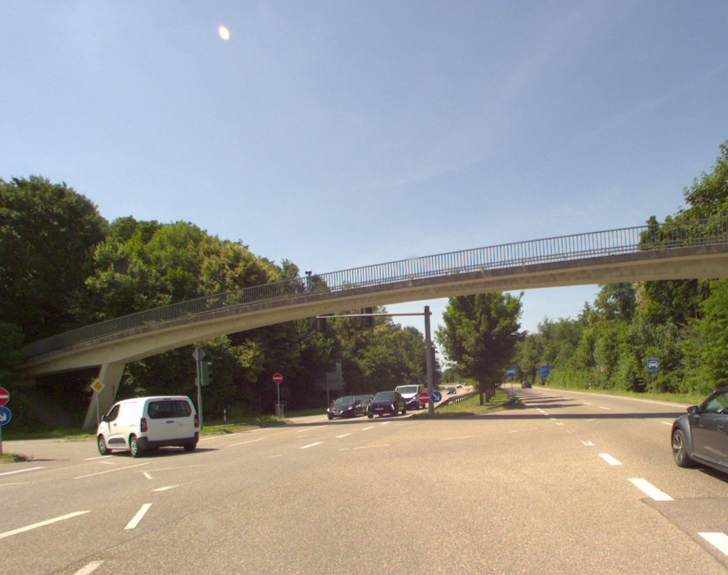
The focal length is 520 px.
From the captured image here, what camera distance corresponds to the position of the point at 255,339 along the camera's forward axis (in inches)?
1910

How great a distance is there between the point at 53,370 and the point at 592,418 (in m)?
35.7

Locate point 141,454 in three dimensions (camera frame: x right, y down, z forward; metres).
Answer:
(-6.32, 4.81, 15.51)

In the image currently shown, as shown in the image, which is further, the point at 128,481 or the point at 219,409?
the point at 219,409

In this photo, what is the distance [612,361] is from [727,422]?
4828cm

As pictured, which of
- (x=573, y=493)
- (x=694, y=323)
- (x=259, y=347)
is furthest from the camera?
(x=259, y=347)

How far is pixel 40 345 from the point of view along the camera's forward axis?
146ft

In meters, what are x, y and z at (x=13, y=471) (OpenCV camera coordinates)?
(-9.46, 5.06, 15.20)

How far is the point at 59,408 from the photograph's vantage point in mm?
41471

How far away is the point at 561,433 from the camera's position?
47.5 feet

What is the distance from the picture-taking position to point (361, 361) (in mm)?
79780

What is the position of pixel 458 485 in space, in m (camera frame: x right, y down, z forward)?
(1.45, 2.99, 7.49)

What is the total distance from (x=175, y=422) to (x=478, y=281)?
43.3 ft

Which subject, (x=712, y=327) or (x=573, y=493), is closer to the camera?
(x=573, y=493)

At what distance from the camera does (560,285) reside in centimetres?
2167

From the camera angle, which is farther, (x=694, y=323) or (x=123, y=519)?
(x=694, y=323)

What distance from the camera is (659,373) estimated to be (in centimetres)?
3648

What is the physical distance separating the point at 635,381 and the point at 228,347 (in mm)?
36508

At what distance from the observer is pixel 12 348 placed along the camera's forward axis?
38.6 meters

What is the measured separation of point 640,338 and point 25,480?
4010cm

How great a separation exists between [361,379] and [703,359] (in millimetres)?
48596

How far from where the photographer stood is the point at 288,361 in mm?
49254

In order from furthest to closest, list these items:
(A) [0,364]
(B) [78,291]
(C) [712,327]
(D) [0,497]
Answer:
(B) [78,291], (A) [0,364], (C) [712,327], (D) [0,497]
